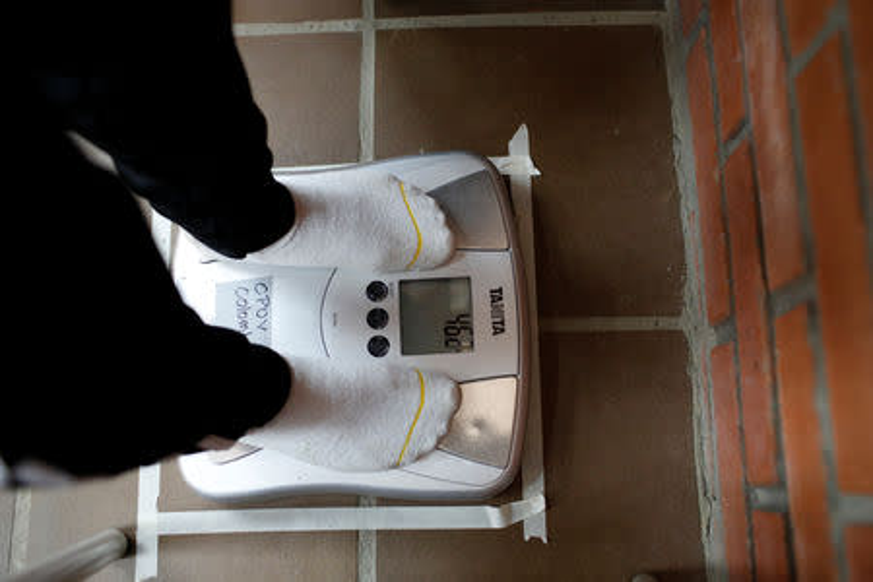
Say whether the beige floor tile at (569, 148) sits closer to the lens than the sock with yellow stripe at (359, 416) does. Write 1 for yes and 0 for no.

0

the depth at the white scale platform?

about 68.0 cm

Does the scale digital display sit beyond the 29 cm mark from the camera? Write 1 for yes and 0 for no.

1

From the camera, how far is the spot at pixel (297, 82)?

about 79.3 cm

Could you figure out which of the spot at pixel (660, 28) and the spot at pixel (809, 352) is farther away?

the spot at pixel (660, 28)

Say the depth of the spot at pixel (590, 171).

about 75.5 cm

